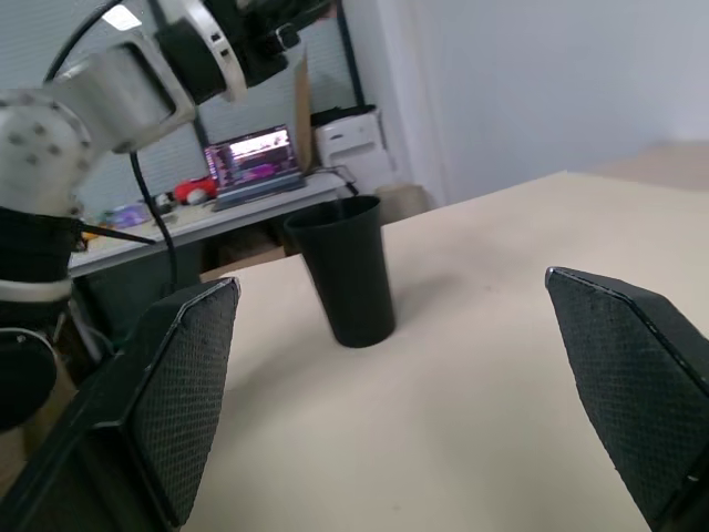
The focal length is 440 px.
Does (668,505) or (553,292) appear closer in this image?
(668,505)

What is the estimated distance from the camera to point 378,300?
0.373 meters

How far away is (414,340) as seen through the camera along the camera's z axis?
1.214ft

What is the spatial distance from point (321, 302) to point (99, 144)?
0.201 m

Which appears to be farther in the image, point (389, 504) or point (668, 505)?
point (389, 504)

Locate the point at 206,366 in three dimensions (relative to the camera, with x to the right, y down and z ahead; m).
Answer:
(-0.026, 0.018, 0.079)

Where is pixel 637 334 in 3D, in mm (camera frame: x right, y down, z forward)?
(47, 11, 70)

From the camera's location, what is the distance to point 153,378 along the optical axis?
0.062m

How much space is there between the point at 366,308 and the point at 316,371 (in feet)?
0.221

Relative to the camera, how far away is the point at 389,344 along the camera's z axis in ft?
1.233

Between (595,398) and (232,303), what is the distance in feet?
0.251

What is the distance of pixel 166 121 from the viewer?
0.961 feet

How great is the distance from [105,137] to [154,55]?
61 mm

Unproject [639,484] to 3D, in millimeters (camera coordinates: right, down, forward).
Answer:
(48, 36, 71)

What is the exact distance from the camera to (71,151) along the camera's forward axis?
0.869 feet

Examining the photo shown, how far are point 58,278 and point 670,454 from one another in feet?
1.057

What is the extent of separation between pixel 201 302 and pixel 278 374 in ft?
1.014

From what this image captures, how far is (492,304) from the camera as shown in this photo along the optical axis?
39.3 centimetres

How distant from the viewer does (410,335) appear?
14.98 inches

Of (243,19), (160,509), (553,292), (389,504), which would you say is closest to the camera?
(160,509)

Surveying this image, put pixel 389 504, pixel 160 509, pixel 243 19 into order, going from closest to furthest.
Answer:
1. pixel 160 509
2. pixel 389 504
3. pixel 243 19

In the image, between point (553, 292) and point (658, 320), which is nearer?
point (658, 320)

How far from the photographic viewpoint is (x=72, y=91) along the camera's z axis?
0.858 ft
